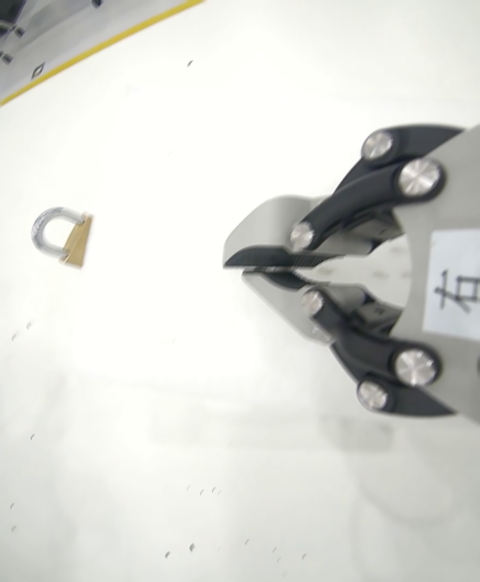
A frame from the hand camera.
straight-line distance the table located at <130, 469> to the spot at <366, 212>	232 mm
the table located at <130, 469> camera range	193 mm
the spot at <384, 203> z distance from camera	64 mm
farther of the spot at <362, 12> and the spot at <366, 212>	the spot at <362, 12>
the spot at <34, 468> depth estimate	222 mm
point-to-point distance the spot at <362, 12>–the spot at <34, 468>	495 mm
